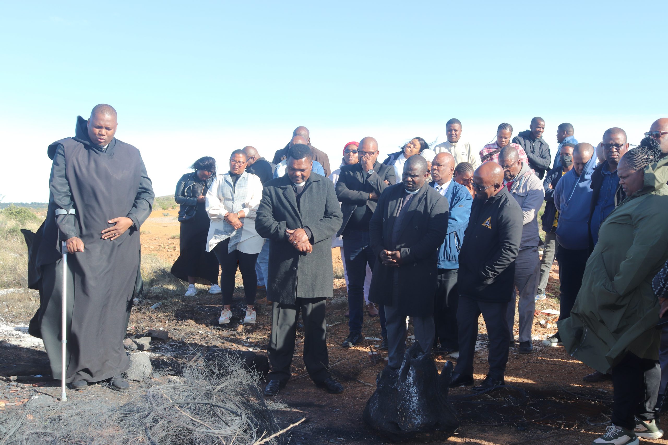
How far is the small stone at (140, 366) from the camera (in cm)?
494.1
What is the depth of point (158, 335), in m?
6.30
